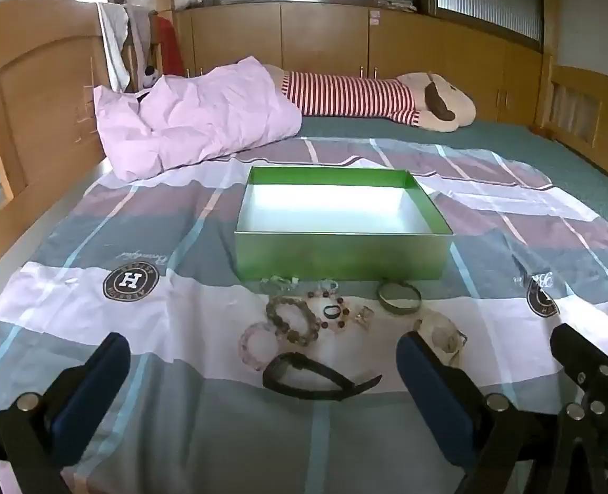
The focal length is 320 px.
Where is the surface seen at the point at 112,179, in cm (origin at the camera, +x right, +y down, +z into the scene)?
(-43.7, -15.7, 64.0)

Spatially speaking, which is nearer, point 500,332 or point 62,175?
point 500,332

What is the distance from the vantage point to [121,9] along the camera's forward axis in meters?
0.62

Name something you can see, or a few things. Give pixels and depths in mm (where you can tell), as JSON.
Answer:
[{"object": "black strap watch", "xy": [311, 377], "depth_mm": 293}, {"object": "dark metal bangle", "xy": [398, 297]}, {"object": "checked bedsheet", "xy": [178, 460], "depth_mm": 208}, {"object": "pink translucent bead bracelet", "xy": [259, 340]}, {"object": "brown bead bracelet", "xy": [295, 321]}, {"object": "empty green cardboard box", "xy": [341, 254], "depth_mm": 385}]

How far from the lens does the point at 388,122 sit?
3.638ft

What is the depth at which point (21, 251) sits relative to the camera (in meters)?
0.40

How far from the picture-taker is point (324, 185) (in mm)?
547

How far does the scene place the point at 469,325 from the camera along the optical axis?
1.146ft

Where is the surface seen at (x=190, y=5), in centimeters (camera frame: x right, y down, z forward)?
(-44.7, -104.0, 103.8)

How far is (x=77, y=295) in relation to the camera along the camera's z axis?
1.146 feet

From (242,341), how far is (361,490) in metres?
0.19

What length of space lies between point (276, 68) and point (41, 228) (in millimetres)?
1017

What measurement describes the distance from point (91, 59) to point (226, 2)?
0.83m

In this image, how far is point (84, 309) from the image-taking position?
33.2 centimetres

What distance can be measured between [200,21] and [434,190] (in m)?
1.17

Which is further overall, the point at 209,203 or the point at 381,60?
the point at 381,60

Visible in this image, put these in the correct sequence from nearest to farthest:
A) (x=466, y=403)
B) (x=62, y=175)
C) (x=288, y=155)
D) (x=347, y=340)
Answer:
1. (x=466, y=403)
2. (x=347, y=340)
3. (x=62, y=175)
4. (x=288, y=155)

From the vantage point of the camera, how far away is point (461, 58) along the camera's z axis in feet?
4.00
